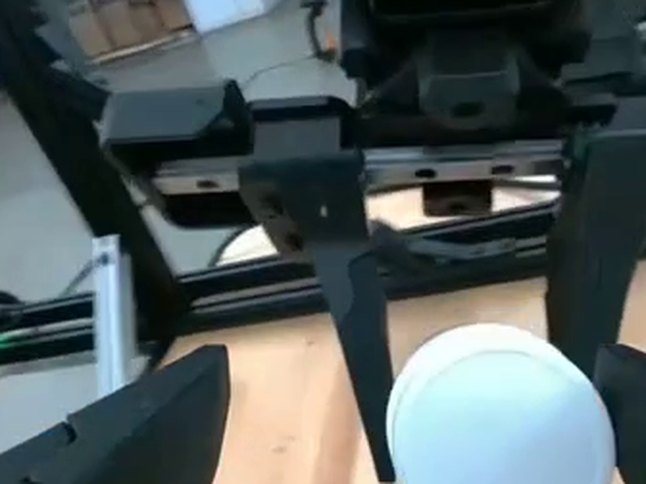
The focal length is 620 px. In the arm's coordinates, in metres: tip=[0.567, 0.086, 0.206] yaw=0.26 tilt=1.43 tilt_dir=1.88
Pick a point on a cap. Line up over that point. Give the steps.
Cap: at (502, 436)
Where the gripper would land: (408, 366)
Offset right in the picture ≈ 0.012 m
Offset up in the picture ≈ -0.013 m
Picture right, in the arm's axes = (cos(yaw), sin(yaw)) = (cos(0.26), sin(0.26)) = (0.966, 0.257)
Picture up, in the arm's axes = (-sin(yaw), cos(yaw)) = (-0.257, 0.966)
Move = offset right × picture right + offset up × picture up = 0.012 × (0.966, 0.257) + (-0.013) × (-0.257, 0.966) = (0.015, -0.009) m
Goal = tip + move = (0.567, 0.086) + (0.015, -0.009) = (0.582, 0.077) m
Distance to move = √(0.015² + (-0.009)²) = 0.017 m
Lined up before the move (within 0.02 m)? 0.017 < 0.02, so yes
